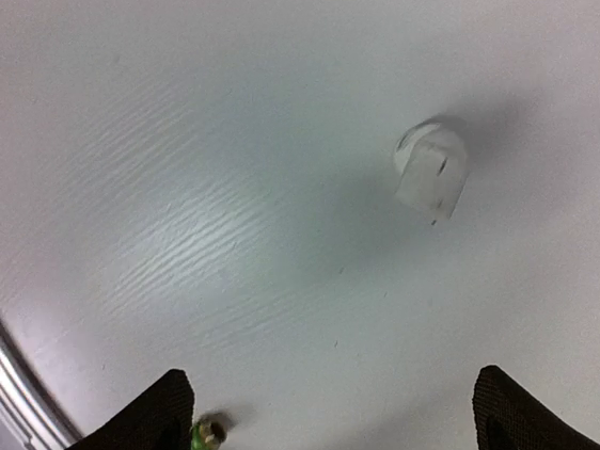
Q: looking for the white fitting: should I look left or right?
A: Right
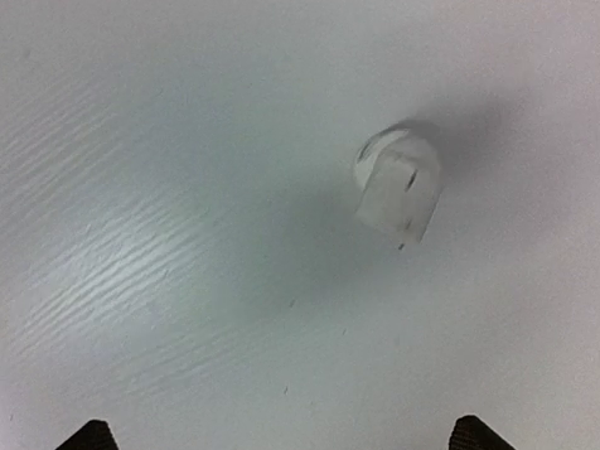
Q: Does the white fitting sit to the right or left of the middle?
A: Right
